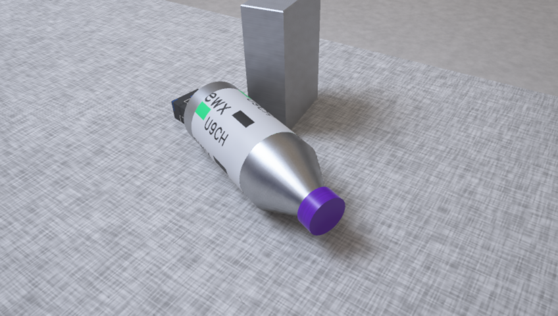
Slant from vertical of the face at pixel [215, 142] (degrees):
23
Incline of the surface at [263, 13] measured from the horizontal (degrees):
90
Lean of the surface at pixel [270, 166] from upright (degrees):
47
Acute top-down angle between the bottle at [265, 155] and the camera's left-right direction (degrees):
55
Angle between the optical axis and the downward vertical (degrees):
51
